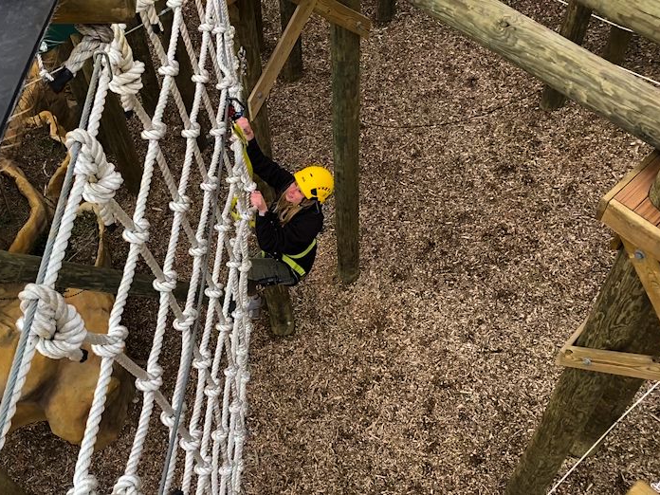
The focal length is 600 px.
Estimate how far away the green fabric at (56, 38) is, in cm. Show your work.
Edges: (41, 49), (77, 29)
Real size: about 14.7 cm
Size in pixels = sqrt((77 - 41)^2 + (49 - 29)^2) = 41 px
Depth = focal length * real size / size in pixels = 600 * 14.7 / 41 = 215.1 cm
